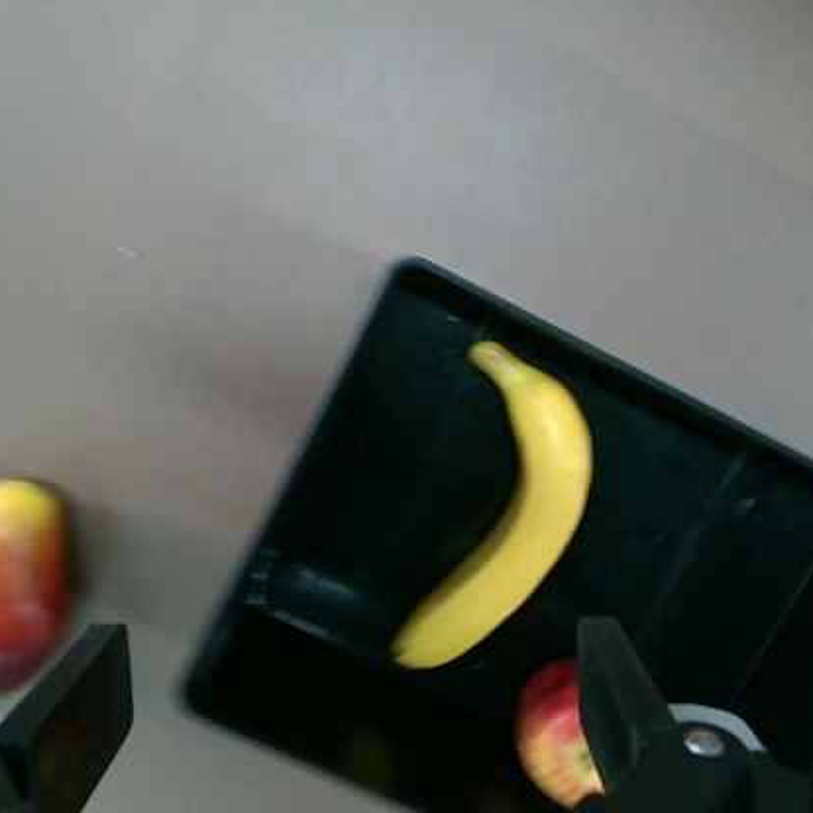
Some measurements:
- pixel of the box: <364, 462>
